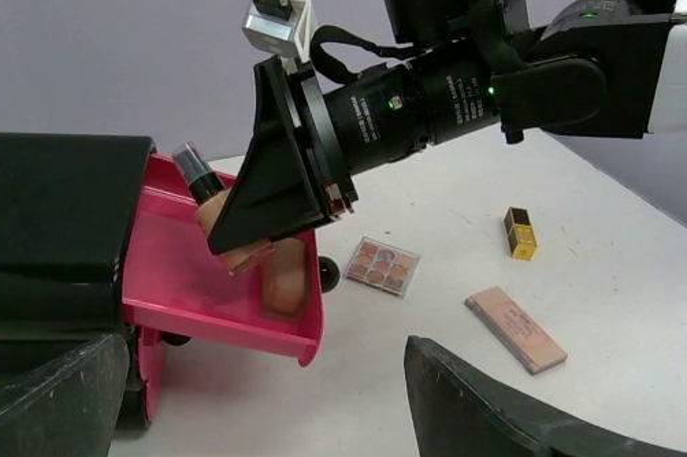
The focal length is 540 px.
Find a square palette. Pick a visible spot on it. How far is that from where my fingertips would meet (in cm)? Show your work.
Where the fingertips would meet: pixel (263, 349), depth: about 14.9 cm
Square palette: pixel (379, 266), depth: about 60.7 cm
Forward = object depth - fingertip depth = 60.7 - 14.9 = 45.8 cm
Right of the fingertips: about 11.5 cm
Down from the fingertips: about -4.2 cm
Straight-line distance = sqrt(forward^2 + right^2 + down^2) = sqrt(45.8^2 + 11.5^2 + (-4.2)^2) = 47.4 cm
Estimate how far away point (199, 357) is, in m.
0.510
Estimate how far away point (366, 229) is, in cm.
66.1
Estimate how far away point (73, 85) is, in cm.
59.7
